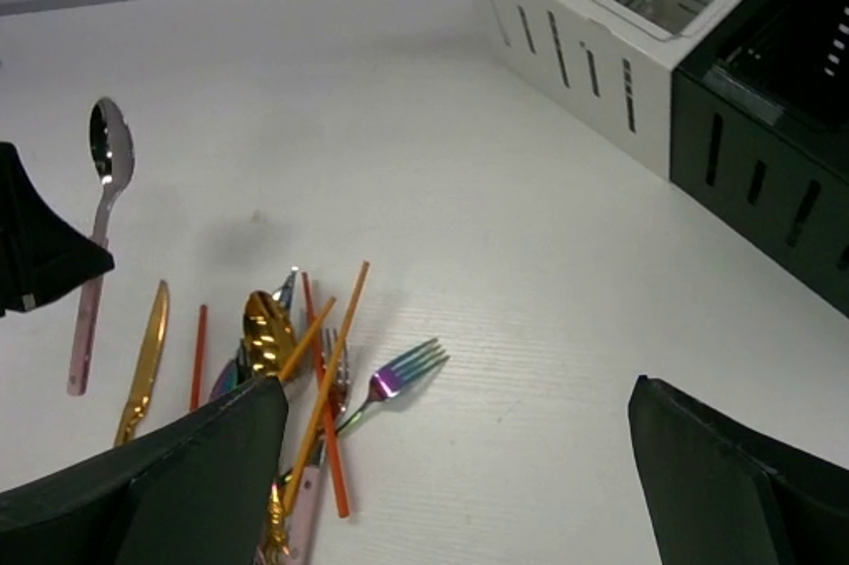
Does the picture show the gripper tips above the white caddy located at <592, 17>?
no
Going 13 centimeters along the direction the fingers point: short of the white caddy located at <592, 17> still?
yes
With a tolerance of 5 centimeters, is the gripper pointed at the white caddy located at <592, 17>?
no
